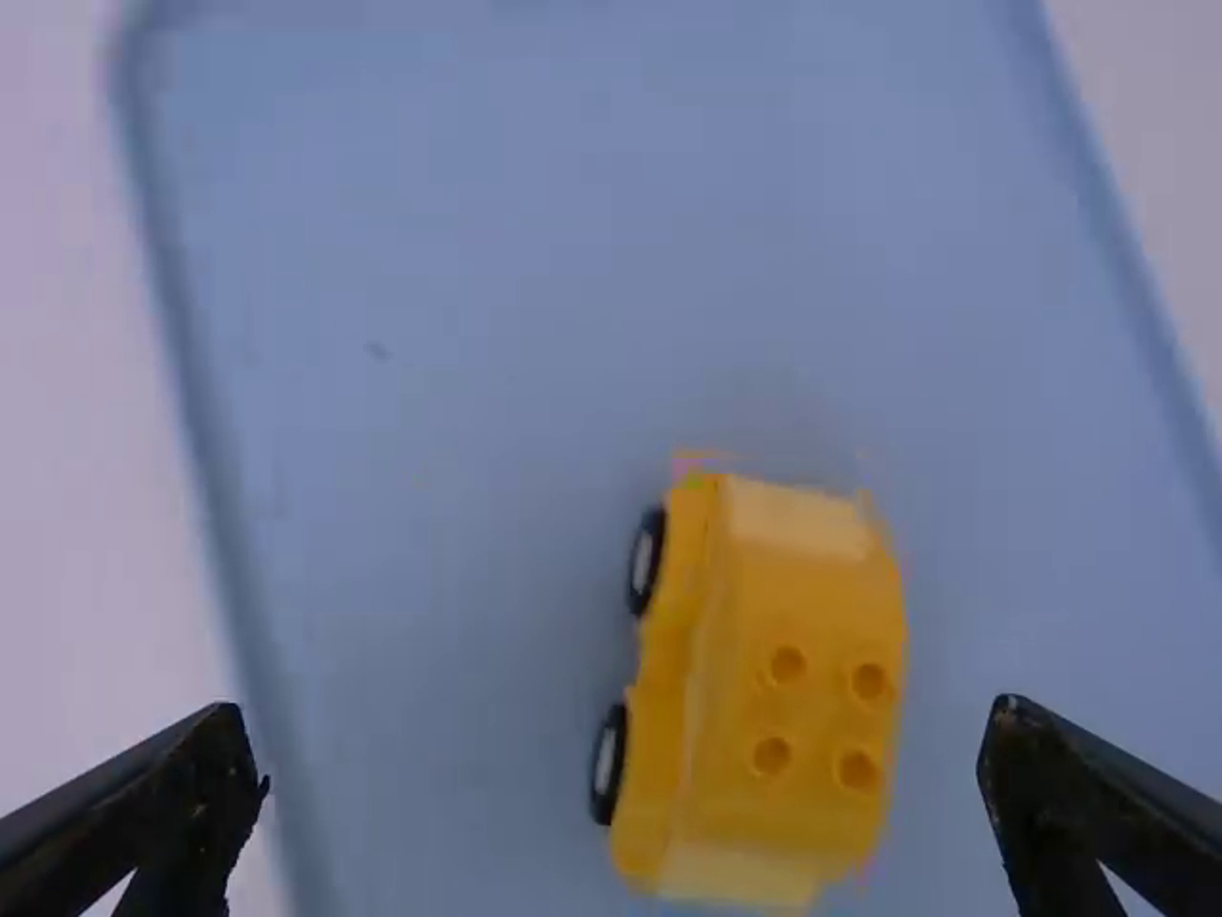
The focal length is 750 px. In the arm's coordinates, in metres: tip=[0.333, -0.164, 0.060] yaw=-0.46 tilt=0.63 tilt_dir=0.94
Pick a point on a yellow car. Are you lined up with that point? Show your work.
Yellow car: at (764, 690)
Where the gripper would land if it went straight down: (574, 670)
Gap right in the picture ≈ 0.028 m
Gap up in the picture ≈ 0.003 m
Picture right, in the arm's axes = (cos(yaw), sin(yaw)) = (cos(-0.46), sin(-0.46)) = (0.896, -0.444)
Picture up, in the arm's axes = (-sin(yaw), cos(yaw)) = (0.444, 0.896)
Move = gap right × picture right + gap up × picture up = 0.028 × (0.896, -0.444) + 0.003 × (0.444, 0.896) = (0.026, -0.010) m
Target = tip + move = (0.333, -0.164) + (0.026, -0.010) = (0.359, -0.174) m
Length of the move = √(0.026² + (-0.010)²) = 0.028 m
Lined up (within 0.02 m)? 0.028 ≥ 0.02, so no
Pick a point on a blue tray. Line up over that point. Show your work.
Blue tray: at (461, 251)
Where the gripper would land if it went straight down: (574, 670)
Gap right in the picture ≈ -0.030 m
Gap up in the picture ≈ 0.111 m
Picture right, in the arm's axes = (cos(yaw), sin(yaw)) = (cos(-0.46), sin(-0.46)) = (0.896, -0.444)
Picture up, in the arm's axes = (-sin(yaw), cos(yaw)) = (0.444, 0.896)
Move = gap right × picture right + gap up × picture up = -0.030 × (0.896, -0.444) + 0.111 × (0.444, 0.896) = (0.022, 0.113) m
Target = tip + move = (0.333, -0.164) + (0.022, 0.113) = (0.355, -0.051) m
Length of the move = √(0.022² + 0.113²) = 0.115 m
Lined up before the move (within 0.02 m)? 0.115 ≥ 0.02, so no
